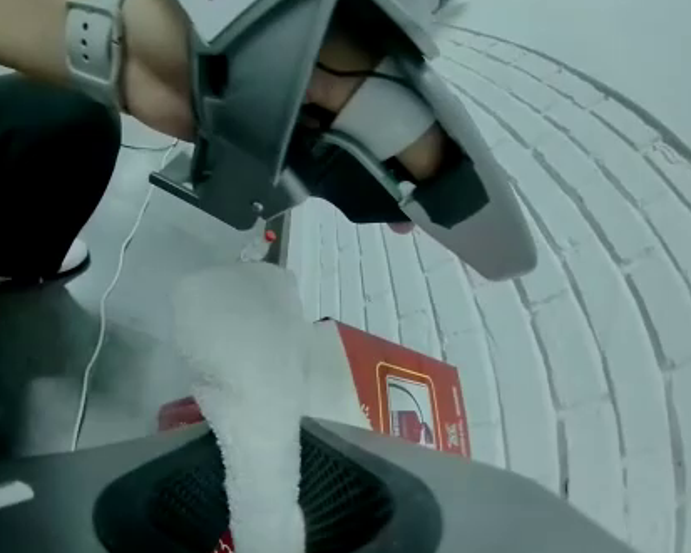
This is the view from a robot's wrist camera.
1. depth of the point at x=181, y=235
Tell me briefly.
Maybe 692 mm.
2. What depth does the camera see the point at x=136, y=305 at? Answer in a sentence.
I'd say 499 mm.
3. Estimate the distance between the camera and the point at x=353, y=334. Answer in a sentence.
The depth is 178 mm.
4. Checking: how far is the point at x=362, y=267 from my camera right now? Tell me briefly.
Somewhere near 553 mm.
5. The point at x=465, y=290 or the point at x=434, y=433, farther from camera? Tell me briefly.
The point at x=465, y=290.
